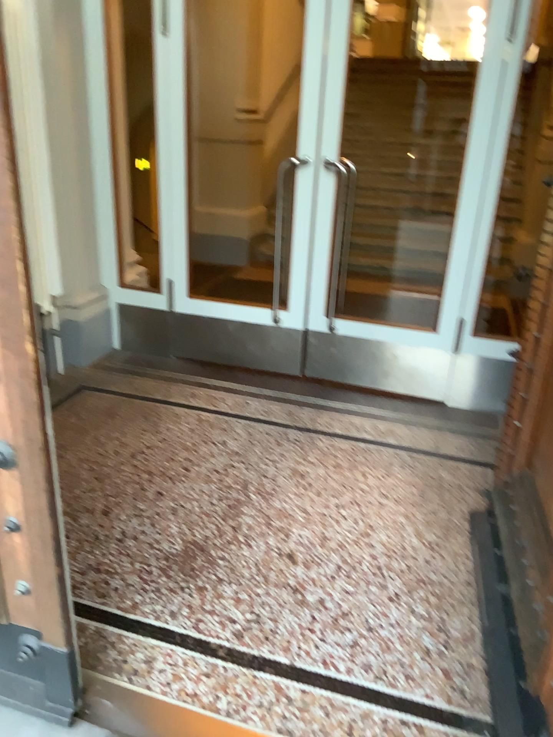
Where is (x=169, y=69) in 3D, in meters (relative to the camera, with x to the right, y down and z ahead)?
(-0.56, -1.55, 3.24)

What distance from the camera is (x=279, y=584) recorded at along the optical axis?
6.88ft

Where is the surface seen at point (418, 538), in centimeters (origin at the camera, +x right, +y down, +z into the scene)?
(55, 68, 234)

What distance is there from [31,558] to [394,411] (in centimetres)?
226

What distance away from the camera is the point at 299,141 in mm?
3236

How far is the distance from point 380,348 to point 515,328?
0.72 m

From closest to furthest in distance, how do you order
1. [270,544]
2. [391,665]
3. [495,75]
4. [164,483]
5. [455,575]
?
[391,665]
[455,575]
[270,544]
[164,483]
[495,75]

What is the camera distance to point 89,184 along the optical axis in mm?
3551

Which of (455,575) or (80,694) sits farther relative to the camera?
(455,575)

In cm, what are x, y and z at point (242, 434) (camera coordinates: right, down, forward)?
(-17, 37, 303)

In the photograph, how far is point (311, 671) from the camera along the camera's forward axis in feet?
5.83

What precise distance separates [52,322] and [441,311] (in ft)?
7.10

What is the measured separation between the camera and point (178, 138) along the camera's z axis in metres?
3.36

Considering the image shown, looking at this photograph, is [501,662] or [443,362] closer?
[501,662]

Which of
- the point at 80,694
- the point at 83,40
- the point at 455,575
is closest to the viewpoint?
the point at 80,694

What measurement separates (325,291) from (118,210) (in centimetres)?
135

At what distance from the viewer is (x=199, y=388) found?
11.4 ft

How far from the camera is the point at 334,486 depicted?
8.73 ft

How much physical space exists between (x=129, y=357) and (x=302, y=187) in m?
1.52

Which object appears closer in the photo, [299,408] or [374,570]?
[374,570]

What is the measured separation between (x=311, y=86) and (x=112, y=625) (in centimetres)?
261

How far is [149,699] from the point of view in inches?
65.8

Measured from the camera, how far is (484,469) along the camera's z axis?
2.82 meters
